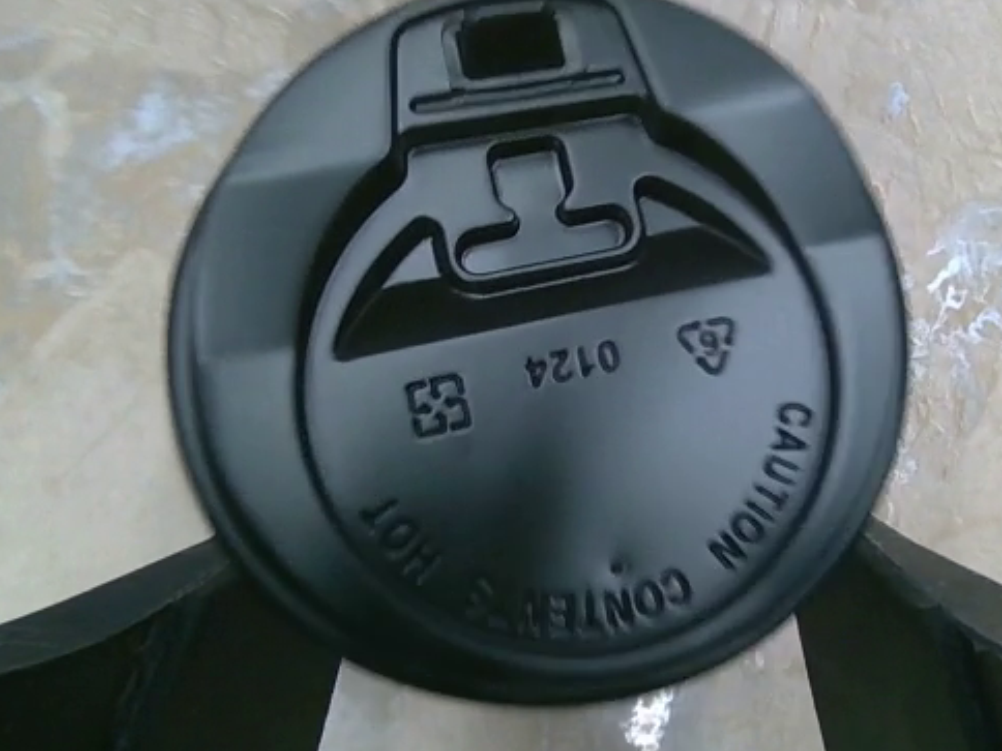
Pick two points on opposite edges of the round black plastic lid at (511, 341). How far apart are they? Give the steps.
Actual size ≈ 7.8 cm
Endpoints: (170, 341), (903, 341)
Size in the image = 903 − 170 = 733 px
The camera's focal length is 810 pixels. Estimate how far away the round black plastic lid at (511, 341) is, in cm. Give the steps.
Distance = focal length × actual size ÷ size in the image = 810 × 7.8 ÷ 733 = 8.6 cm
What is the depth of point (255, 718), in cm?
10.4
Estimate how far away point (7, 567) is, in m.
0.175
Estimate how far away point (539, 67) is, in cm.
9.0
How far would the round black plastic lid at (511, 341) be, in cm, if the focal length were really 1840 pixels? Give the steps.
Distance = focal length × actual size ÷ size in the image = 1840 × 7.8 ÷ 733 = 19.6 cm
